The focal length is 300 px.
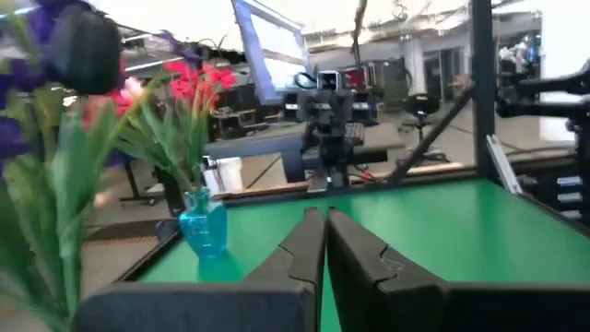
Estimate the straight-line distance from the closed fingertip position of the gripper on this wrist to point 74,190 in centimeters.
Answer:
16.1

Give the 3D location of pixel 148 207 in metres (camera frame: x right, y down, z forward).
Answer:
(-1.962, 0.514, 3.918)

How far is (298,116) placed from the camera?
593 mm

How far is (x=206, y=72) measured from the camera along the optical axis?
0.508 meters

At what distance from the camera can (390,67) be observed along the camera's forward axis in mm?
4411

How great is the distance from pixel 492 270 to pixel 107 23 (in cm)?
48.4

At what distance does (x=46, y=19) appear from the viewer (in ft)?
0.519

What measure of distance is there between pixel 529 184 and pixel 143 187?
4.689m

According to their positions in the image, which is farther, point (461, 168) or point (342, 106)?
point (461, 168)

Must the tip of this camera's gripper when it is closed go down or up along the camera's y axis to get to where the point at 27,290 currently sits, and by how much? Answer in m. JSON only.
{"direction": "down", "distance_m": 0.062}

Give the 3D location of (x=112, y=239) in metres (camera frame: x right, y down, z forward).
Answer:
(-1.913, 0.724, 3.050)

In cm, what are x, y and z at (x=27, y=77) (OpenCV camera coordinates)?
(-14.0, -4.7, 15.3)

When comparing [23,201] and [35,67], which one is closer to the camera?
[35,67]

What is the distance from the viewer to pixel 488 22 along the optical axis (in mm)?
639

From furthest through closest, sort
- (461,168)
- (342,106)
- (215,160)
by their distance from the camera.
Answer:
(215,160)
(461,168)
(342,106)

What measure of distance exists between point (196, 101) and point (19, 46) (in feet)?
1.164

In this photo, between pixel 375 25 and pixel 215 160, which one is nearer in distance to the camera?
pixel 215 160

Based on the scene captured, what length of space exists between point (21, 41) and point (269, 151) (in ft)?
3.127

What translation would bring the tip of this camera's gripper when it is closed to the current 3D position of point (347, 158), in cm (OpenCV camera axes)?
(11.5, -4.7, 65.1)

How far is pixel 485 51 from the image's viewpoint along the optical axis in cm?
65.3

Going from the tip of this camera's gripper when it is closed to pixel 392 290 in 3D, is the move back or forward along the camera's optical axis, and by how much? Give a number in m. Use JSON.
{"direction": "back", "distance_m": 0.057}

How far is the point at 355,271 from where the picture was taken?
0.068m

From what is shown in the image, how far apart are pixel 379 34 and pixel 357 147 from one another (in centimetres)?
393.5

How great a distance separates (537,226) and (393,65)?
4.378 metres

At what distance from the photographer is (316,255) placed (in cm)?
6.9

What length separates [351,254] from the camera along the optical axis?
0.071 meters

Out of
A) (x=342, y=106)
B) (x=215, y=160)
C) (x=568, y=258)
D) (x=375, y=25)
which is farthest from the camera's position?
(x=375, y=25)
